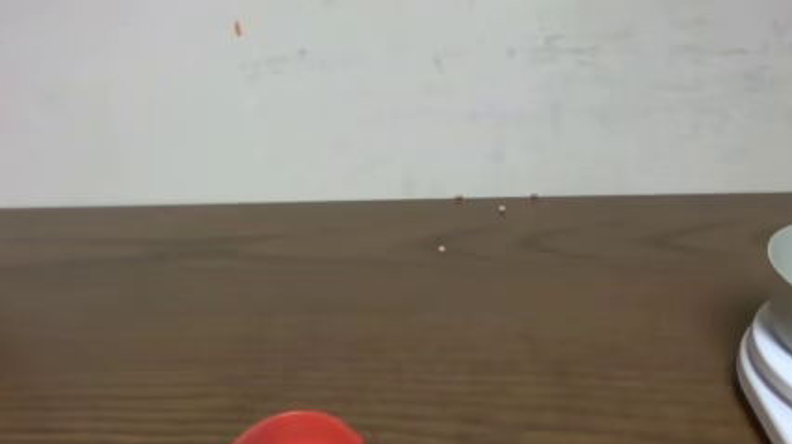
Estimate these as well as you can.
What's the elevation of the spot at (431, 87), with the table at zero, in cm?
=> 10.9
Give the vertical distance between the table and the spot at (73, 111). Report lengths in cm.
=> 9.7
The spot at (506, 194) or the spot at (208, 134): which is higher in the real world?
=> spot at (208, 134)
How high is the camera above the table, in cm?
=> 24.1
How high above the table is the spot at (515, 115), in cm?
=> 8.1
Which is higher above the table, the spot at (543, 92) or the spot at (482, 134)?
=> spot at (543, 92)
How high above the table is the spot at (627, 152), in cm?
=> 4.2
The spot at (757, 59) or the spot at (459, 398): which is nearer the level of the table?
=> spot at (459, 398)
